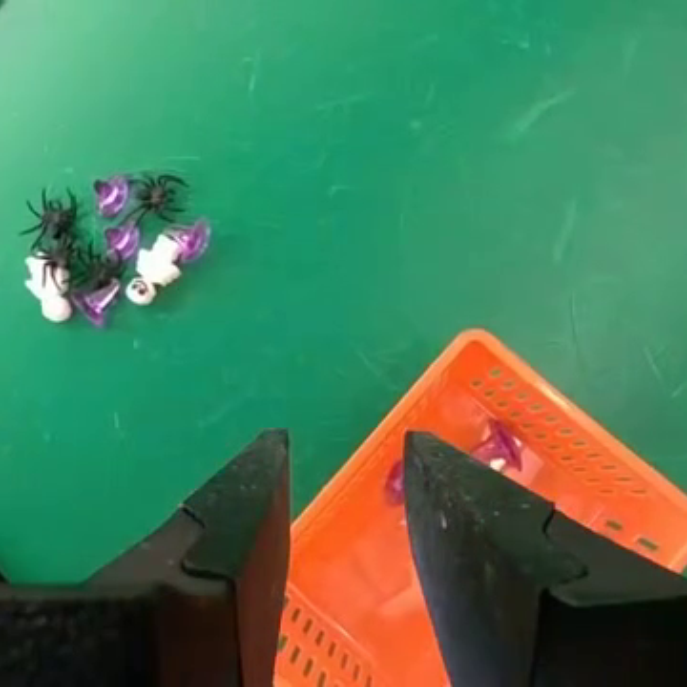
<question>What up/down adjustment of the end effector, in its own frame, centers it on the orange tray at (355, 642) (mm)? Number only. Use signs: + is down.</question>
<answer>166</answer>
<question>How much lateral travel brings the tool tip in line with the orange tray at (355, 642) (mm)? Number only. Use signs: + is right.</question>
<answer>19</answer>
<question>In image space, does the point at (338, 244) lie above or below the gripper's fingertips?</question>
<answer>above</answer>
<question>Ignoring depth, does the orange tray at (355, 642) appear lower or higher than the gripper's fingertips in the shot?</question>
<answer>lower</answer>
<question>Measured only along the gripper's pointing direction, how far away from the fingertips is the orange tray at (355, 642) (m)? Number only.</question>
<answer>0.121</answer>
